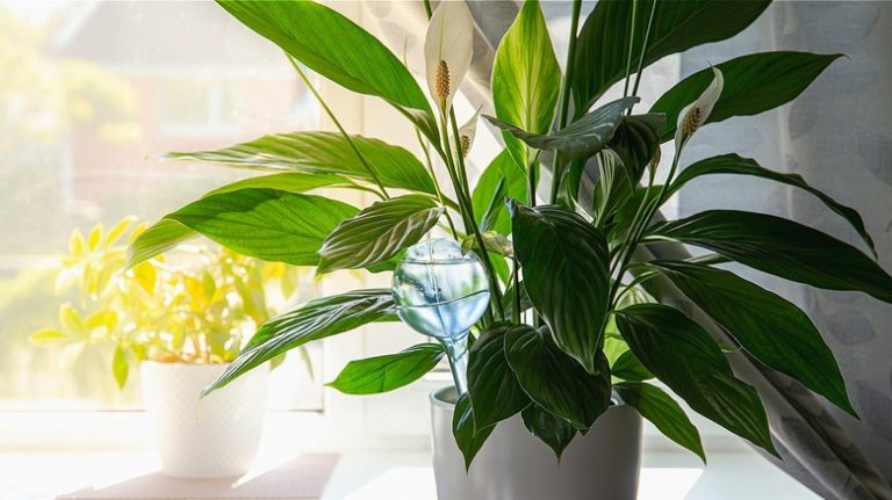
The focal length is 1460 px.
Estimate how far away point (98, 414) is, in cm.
165.8
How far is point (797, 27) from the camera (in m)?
1.40
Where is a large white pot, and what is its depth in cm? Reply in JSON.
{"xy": [206, 419], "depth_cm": 147.2}
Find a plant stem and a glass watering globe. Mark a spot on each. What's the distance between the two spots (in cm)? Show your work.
Plant stem: at (338, 125), depth ≈ 111.0 cm
Glass watering globe: at (441, 297), depth ≈ 111.6 cm
Gap in the image plane ≈ 15.3 cm
Depth gap = 111.6 − 111.0 = 0.6 cm
Straight-line distance = √(gap in the image plane² + depth gap²) = √(15.3² + 0.6²) = 15.3 cm
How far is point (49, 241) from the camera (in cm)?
167.2
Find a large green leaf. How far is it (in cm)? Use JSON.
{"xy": [323, 158], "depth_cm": 117.9}
